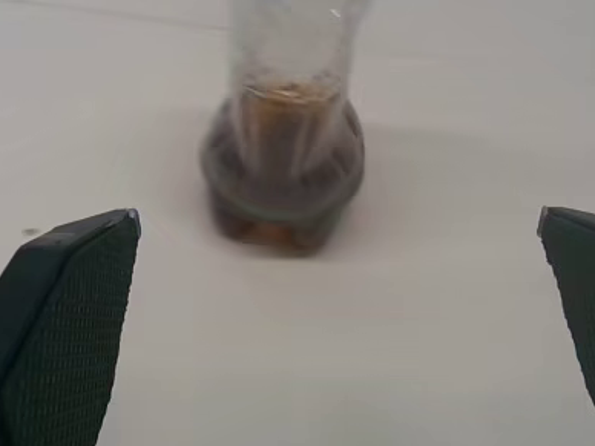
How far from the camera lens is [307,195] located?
0.659ft

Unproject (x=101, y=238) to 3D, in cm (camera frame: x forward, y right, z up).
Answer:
(8.4, -2.7, -0.2)

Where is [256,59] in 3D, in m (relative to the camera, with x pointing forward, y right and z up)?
(0.176, -0.012, 0.049)

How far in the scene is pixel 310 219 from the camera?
20.8 centimetres

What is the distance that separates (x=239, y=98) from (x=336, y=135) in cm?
3.4

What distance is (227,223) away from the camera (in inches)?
8.33

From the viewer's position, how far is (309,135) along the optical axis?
0.188 meters

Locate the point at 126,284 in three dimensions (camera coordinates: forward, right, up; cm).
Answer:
(9.6, -2.7, -1.0)

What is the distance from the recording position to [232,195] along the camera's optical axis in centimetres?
20.3

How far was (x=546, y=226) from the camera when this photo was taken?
0.101m

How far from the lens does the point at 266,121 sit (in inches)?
7.28

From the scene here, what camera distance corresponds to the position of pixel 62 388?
71 mm

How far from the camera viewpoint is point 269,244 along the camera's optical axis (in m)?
0.208
